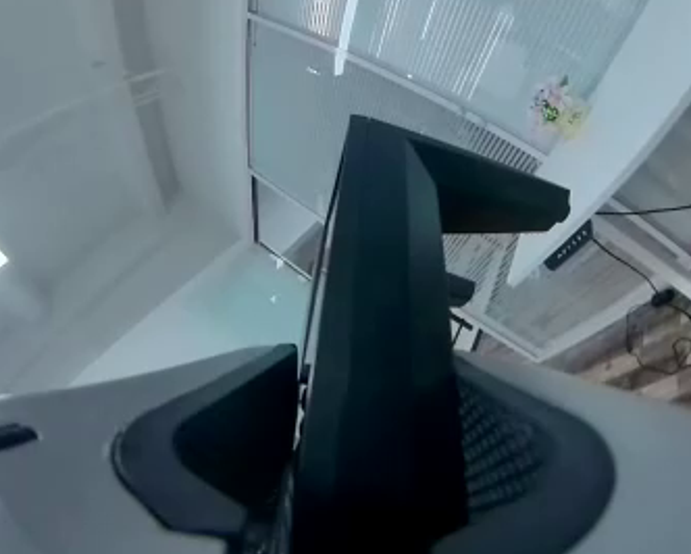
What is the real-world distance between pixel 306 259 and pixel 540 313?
5.739ft

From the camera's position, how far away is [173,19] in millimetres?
1427

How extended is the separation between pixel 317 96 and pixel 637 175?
1.373m

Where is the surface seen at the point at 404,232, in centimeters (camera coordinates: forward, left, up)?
(10.2, -2.0, 1.4)

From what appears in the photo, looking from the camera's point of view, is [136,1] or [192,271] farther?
[192,271]

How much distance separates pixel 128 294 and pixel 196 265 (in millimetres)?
693

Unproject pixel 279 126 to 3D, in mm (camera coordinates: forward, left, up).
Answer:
(1592, 376, 827)

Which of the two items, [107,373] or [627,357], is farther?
[107,373]

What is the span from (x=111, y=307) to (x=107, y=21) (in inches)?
90.55

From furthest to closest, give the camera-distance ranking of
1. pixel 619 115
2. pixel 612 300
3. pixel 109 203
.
pixel 109 203
pixel 612 300
pixel 619 115

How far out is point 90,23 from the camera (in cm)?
124.4

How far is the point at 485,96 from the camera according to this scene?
3.070 feet

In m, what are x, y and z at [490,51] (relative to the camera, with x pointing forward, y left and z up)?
(0.816, -0.496, 0.736)

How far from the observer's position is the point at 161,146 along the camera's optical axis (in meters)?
2.409

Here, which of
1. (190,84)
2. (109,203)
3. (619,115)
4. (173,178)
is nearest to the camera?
(619,115)

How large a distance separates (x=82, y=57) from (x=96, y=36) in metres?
0.169

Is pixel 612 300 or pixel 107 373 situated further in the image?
pixel 107 373

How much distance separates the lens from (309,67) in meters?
1.230

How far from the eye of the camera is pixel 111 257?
8.497ft

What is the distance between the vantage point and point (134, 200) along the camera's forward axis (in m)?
2.555

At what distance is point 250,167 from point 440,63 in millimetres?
1484

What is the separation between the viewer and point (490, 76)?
877 mm

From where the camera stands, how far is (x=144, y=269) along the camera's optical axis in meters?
2.642
